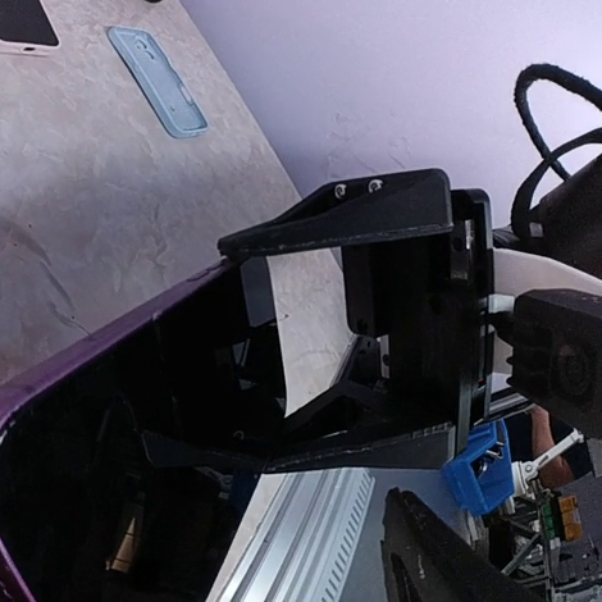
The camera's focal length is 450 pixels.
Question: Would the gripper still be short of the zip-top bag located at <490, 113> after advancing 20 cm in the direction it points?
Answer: No zip-top bag visible

